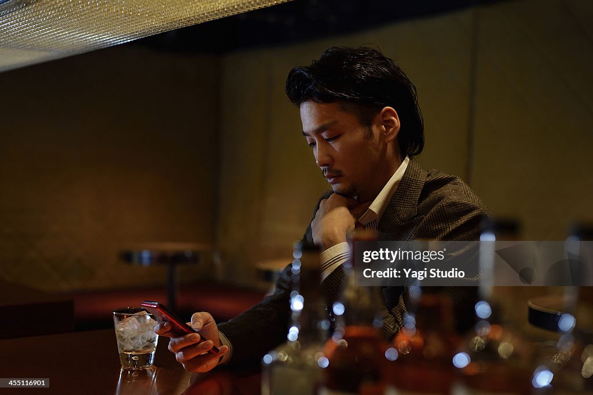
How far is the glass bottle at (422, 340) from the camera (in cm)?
58.9
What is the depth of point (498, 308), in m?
0.571
